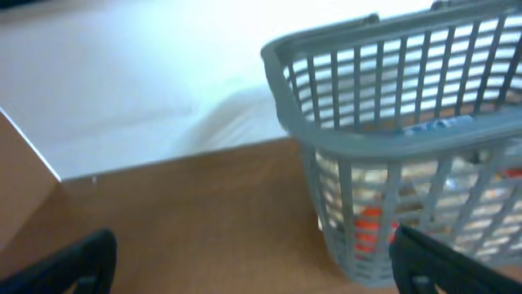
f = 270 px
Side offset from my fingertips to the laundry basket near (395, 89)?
Right by 8.7 inches.
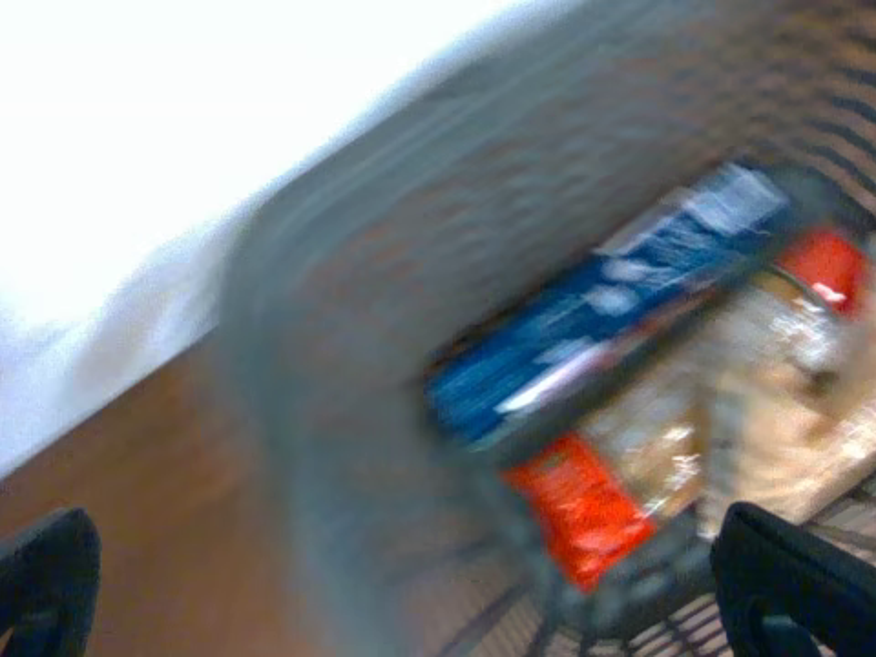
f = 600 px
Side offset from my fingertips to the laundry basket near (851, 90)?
Right by 11.0 inches.
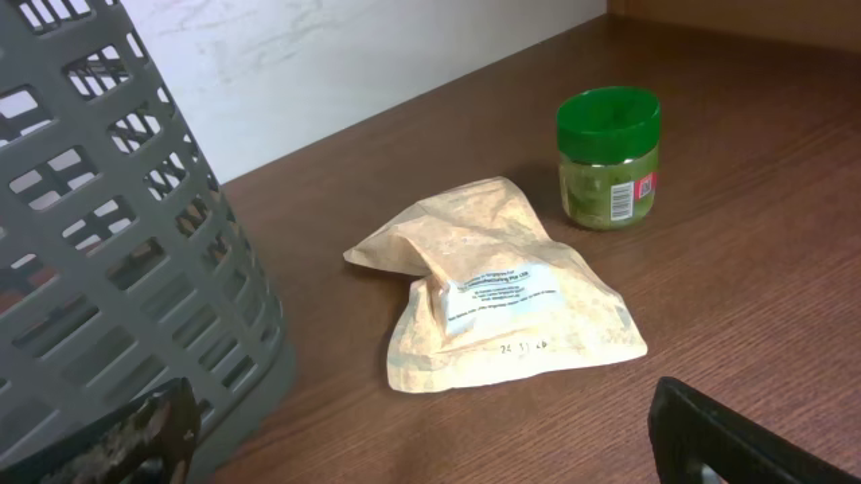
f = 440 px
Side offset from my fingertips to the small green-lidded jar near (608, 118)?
Right by 4.9 inches.
